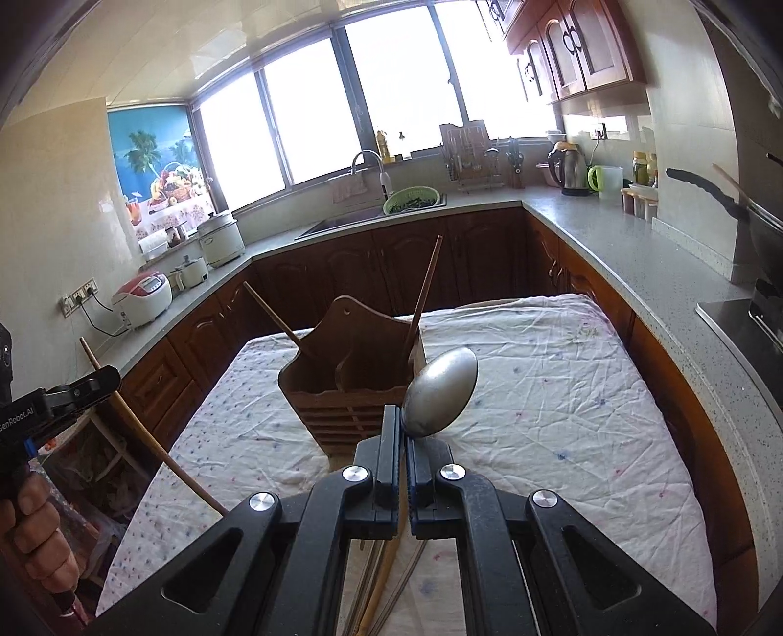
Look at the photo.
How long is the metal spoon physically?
0.036 m
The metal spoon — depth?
0.096 m
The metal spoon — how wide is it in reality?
0.020 m
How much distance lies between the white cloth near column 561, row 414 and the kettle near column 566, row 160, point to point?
1.284 m
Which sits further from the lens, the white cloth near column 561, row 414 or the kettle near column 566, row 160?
the kettle
